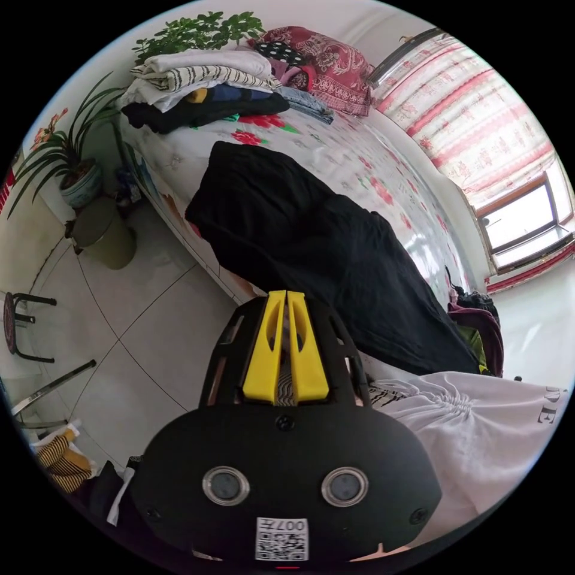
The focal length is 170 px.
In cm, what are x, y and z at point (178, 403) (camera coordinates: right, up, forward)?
(-67.1, -68.4, 75.8)

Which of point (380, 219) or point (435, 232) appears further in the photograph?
point (435, 232)

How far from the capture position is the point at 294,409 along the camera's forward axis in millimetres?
50

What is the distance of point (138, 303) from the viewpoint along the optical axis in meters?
0.801

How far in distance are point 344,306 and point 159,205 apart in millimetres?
859

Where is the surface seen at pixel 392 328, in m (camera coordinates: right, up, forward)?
(0.242, -0.086, 0.344)

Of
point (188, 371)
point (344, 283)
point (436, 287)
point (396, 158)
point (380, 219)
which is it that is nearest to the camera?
point (344, 283)

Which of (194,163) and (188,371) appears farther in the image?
(188,371)

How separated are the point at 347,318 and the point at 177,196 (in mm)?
506

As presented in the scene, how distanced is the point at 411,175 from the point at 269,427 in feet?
6.680

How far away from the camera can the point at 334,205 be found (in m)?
0.292

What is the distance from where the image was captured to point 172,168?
0.263 meters

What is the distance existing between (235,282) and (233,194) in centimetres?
37.6

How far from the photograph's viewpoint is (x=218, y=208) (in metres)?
0.217

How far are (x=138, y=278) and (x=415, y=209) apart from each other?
179.6cm

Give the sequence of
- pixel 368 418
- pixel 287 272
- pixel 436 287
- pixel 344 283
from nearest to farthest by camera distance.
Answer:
1. pixel 368 418
2. pixel 287 272
3. pixel 344 283
4. pixel 436 287

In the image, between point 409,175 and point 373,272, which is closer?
point 373,272

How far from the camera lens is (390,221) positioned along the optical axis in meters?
0.523

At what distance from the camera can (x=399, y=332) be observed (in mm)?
353

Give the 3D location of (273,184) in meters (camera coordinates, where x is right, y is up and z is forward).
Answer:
(-0.025, 0.176, 0.244)

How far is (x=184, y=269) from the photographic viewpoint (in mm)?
972

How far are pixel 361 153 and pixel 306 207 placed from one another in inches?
30.45

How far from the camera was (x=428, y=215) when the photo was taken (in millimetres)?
953
